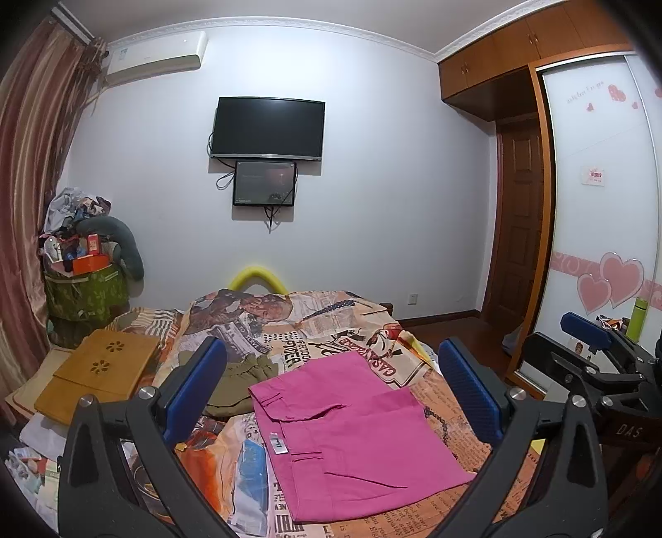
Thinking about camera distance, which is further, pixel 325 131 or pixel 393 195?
pixel 393 195

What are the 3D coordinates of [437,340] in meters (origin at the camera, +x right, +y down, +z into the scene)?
(0.864, 0.605, 1.917)

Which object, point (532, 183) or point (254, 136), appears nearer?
point (254, 136)

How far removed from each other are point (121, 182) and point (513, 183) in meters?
3.222

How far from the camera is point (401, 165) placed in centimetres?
181.7

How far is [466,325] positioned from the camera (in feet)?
7.092

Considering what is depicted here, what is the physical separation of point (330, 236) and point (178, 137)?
131.9 centimetres

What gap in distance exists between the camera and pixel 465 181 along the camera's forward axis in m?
2.020

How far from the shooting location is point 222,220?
1.567m

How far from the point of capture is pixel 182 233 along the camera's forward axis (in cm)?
150.1

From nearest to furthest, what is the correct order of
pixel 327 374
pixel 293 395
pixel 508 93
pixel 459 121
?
pixel 293 395
pixel 327 374
pixel 508 93
pixel 459 121

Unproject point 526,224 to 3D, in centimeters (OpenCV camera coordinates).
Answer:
(168.1, -36.4, 172.1)

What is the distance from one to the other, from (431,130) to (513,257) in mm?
1342

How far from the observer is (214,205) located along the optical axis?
1531mm

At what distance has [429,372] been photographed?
590mm

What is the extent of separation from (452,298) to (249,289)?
6.027ft

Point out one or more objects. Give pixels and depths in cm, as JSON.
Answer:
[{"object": "pink pants", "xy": [351, 434], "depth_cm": 36.6}, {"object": "bed", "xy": [331, 323], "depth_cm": 89.0}, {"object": "olive garment", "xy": [244, 381], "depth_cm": 56.4}]

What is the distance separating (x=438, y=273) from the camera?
84.36 inches
